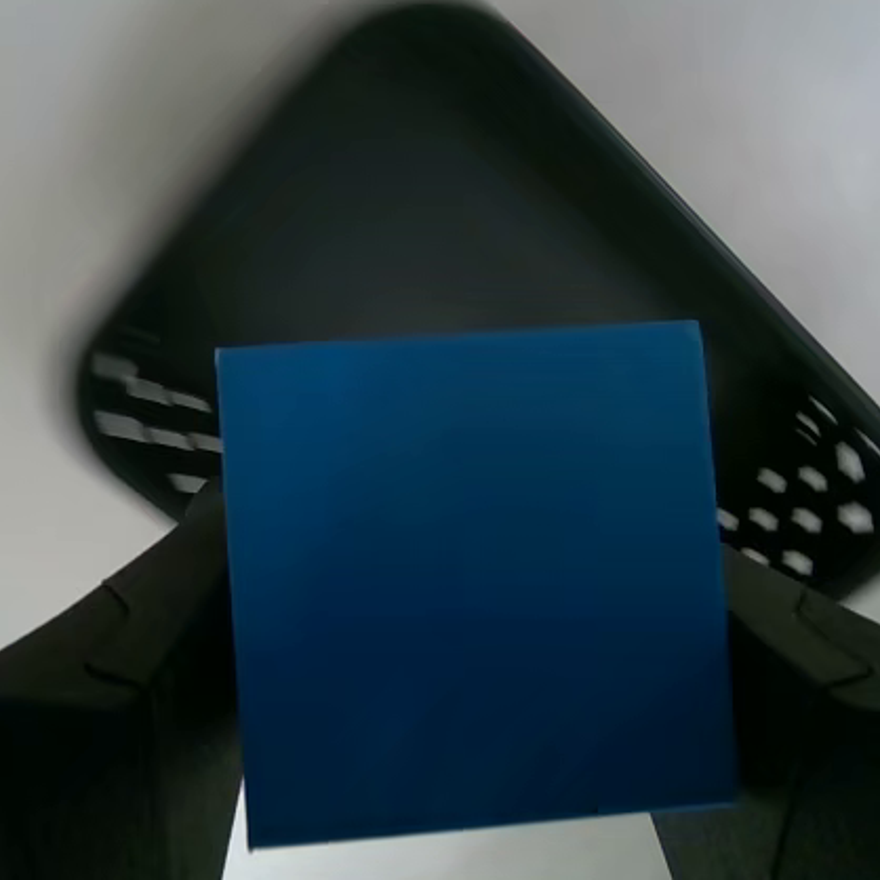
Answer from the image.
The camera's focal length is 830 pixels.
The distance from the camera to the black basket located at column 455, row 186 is 23.5 cm.
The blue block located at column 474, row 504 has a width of 4.1 cm.
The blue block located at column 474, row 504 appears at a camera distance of 6.9 cm.
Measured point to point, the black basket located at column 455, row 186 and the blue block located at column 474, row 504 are 17.9 cm apart.
